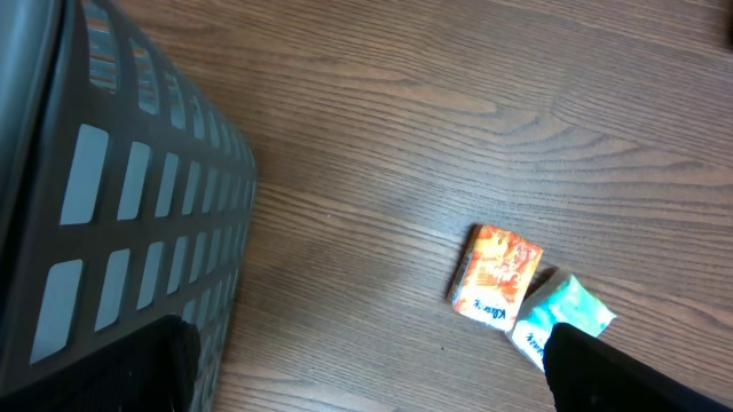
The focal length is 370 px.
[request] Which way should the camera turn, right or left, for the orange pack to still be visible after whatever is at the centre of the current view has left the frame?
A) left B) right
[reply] B
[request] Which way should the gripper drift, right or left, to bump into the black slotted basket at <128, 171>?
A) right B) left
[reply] B
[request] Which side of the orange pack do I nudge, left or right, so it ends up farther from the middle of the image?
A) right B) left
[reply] B
